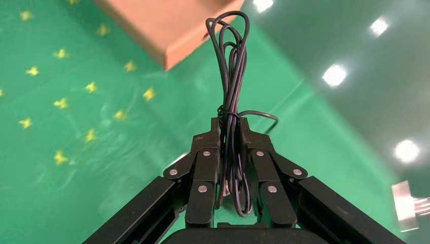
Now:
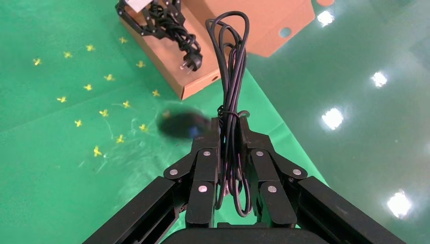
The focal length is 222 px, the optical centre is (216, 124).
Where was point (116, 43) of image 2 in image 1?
[63, 6]
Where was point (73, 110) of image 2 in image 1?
[17, 106]
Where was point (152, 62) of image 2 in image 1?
[118, 23]
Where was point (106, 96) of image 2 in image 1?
[61, 80]
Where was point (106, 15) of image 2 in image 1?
out of view
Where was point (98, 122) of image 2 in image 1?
[55, 118]
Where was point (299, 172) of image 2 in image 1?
on the gripper
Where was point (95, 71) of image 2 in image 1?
[39, 48]
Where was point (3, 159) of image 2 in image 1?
out of view
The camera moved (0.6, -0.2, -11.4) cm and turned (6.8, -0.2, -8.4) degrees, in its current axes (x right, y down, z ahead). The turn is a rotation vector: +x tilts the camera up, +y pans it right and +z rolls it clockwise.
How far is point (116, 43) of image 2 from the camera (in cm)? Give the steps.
Same point in image 1: (63, 6)
Lens distortion: small
Corrected for the turn = (63, 6) rotated by (-6.8, 0.2, 8.4) degrees = (89, 19)
Disparity in x = 89 - 116 = -27 px
Pixels from centre = 89 - 216 = -127 px
Depth = (focal length * move right - pixels from centre * move ahead) / disparity = (222 * 0.6 - (-127) * (-11.4)) / (-27) = (133.2 - 1447.8) / (-27) = -1314.6 / (-27) = 48.7 cm
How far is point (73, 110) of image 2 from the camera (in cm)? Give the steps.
Same point in image 1: (17, 106)
Lens distortion: small
Corrected for the turn = (17, 106) rotated by (-6.8, 0.2, 8.4) degrees = (23, 104)
Disparity in x = 23 - 73 = -50 px
Pixels from centre = 23 - 216 = -193 px
Depth = (focal length * move right - pixels from centre * move ahead) / disparity = (222 * 0.6 - (-193) * (-11.4)) / (-50) = (133.2 - 2200.2) / (-50) = -2067 / (-50) = 41.3 cm
